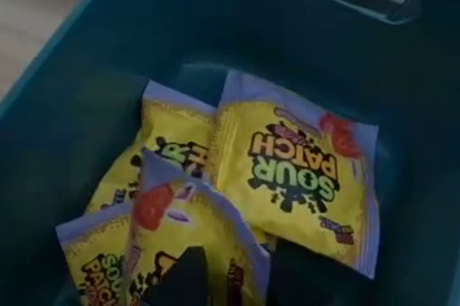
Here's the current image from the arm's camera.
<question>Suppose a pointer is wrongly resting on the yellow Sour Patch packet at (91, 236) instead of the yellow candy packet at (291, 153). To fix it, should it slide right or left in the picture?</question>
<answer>Right.</answer>
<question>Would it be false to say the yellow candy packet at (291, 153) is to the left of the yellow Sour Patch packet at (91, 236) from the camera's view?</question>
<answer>Yes.</answer>
